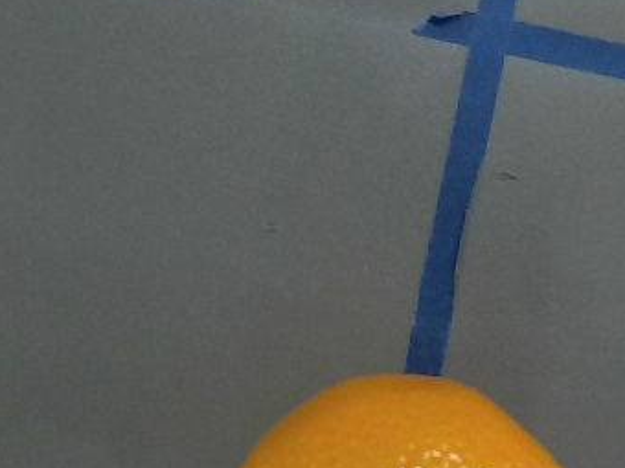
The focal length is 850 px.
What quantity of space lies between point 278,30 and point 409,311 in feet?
0.264

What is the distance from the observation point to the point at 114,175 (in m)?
0.217

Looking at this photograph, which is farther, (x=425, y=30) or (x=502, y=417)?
(x=425, y=30)

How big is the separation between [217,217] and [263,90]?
3.5 cm

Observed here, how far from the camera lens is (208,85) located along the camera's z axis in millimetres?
219

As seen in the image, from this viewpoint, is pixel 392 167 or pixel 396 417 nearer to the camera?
pixel 396 417

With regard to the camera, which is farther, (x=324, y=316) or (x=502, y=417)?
(x=324, y=316)

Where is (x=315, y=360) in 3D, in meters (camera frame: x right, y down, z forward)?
(0.001, 0.031, 0.216)

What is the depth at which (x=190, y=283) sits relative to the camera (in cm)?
21.6

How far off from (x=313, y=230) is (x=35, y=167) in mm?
73

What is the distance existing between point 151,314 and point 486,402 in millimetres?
85

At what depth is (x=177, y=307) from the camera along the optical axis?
0.216 meters

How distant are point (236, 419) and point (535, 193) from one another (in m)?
0.095

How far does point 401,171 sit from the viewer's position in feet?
0.719

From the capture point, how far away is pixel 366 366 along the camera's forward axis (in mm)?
216

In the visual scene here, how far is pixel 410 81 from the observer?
220 mm

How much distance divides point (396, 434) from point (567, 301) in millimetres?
74

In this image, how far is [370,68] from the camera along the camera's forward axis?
22.0cm

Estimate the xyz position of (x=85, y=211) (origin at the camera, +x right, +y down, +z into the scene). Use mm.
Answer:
(-58, -6, 217)

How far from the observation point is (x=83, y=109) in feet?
0.715

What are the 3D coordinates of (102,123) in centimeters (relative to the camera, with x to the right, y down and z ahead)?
(-5.4, -2.8, 21.8)
